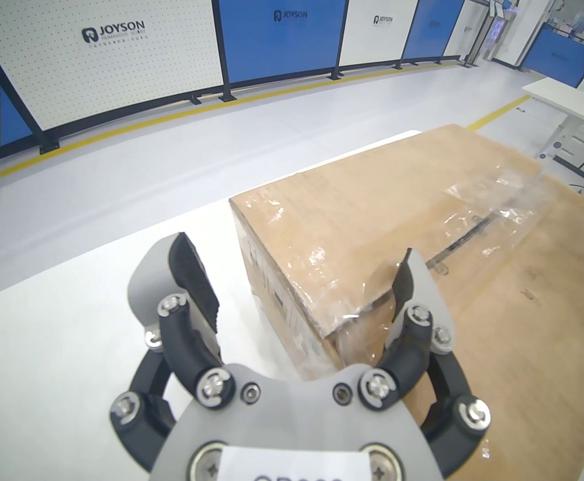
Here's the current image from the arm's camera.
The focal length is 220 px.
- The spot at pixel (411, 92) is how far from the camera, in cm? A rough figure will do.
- About 255 cm from the camera.
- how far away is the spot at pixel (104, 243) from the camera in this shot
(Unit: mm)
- Close to 1007 mm.
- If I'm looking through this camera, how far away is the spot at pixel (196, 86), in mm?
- That's 1852 mm.
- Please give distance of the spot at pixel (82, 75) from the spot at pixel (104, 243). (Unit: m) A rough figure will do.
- Estimated: 1.30 m.
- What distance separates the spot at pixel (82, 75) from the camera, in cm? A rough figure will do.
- Close to 133 cm.
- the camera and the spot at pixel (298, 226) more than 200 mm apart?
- Nope
